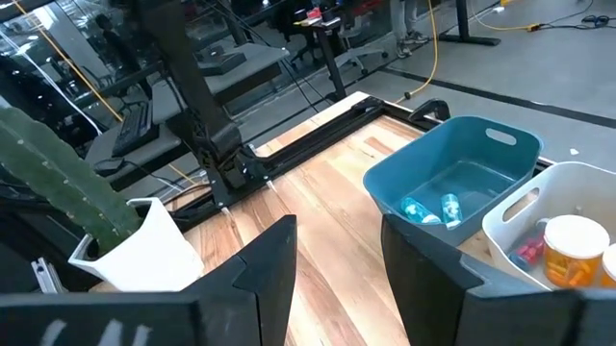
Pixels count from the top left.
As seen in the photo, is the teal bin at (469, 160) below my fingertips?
No.
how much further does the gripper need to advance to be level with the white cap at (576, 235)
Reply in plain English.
The approach depth from the fingertips to the white cap at (576, 235) is about 152 mm.
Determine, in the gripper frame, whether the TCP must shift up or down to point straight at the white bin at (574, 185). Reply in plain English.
In the end effector's frame, the vertical direction toward the white bin at (574, 185) is down.
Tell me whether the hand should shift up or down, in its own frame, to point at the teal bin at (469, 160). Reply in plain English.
For pointing at the teal bin at (469, 160), the required vertical shift in the end effector's frame is down.
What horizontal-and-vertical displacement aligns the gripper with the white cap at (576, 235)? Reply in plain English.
To face the white cap at (576, 235) head-on, the hand should translate 232 mm to the right and 99 mm down.
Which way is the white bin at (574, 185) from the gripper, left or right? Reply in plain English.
The lateral correction needed for the white bin at (574, 185) is to the right.
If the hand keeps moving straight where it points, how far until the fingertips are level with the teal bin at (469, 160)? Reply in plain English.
The approach-axis offset between the TCP and the teal bin at (469, 160) is 371 mm.
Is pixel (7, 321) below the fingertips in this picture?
Yes.
